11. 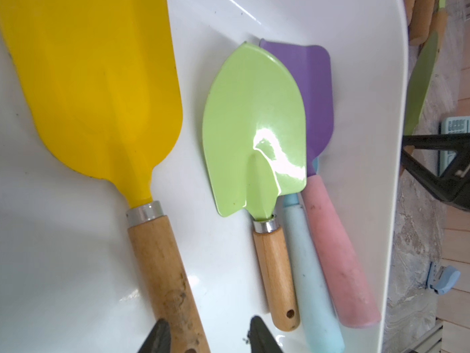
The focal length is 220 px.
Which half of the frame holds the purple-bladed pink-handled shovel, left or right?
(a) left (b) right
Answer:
b
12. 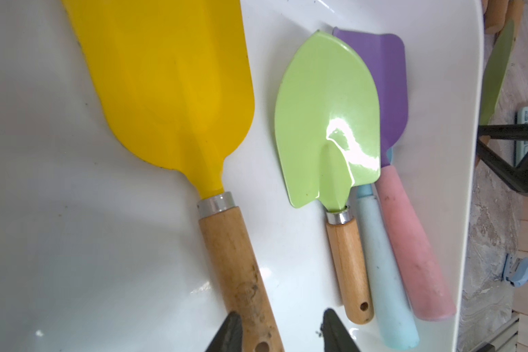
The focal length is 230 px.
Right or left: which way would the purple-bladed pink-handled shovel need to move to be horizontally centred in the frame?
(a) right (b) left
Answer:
b
